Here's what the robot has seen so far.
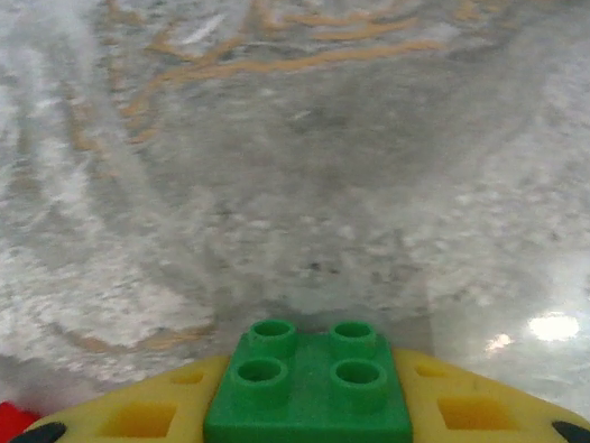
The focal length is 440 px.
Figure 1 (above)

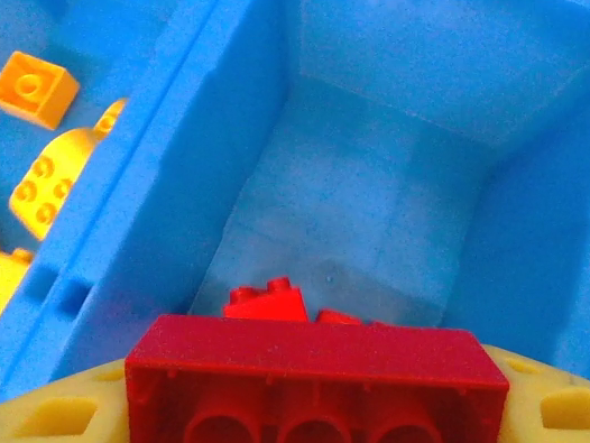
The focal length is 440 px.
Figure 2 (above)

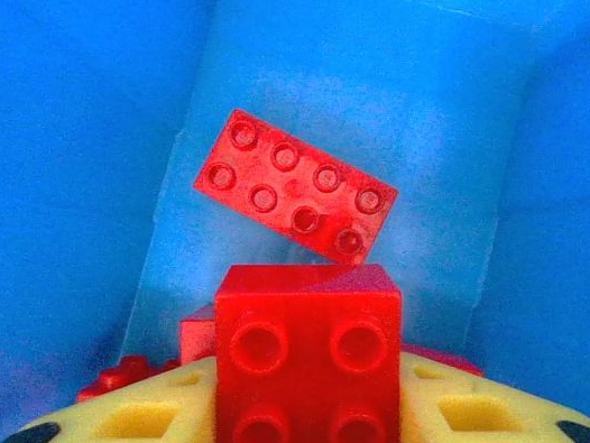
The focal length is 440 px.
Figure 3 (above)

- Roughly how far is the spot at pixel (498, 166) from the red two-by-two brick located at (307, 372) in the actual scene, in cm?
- approx. 13 cm
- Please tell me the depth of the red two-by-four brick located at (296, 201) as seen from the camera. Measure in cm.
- approx. 15 cm
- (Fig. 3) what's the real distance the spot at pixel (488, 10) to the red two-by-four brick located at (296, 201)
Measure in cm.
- approx. 10 cm
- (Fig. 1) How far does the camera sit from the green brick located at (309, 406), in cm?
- approx. 7 cm
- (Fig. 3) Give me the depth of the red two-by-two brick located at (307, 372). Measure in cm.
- approx. 8 cm
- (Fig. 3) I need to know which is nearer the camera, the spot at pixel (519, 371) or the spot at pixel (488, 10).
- the spot at pixel (519, 371)
